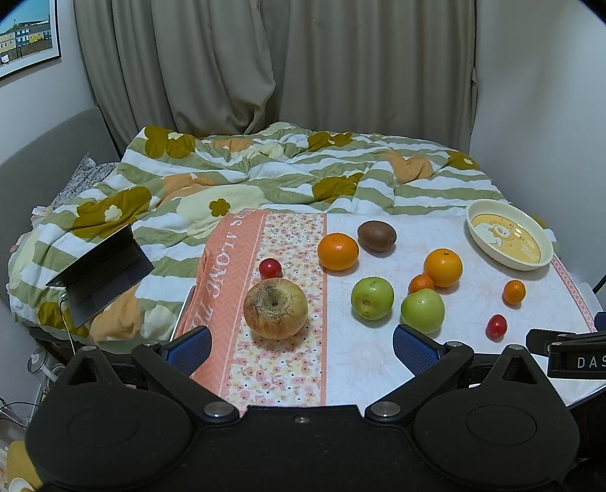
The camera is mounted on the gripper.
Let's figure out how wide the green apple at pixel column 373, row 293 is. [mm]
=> 53
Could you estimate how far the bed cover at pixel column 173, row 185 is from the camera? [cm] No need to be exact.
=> 92
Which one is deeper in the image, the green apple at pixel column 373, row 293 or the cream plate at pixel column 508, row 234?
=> cream plate
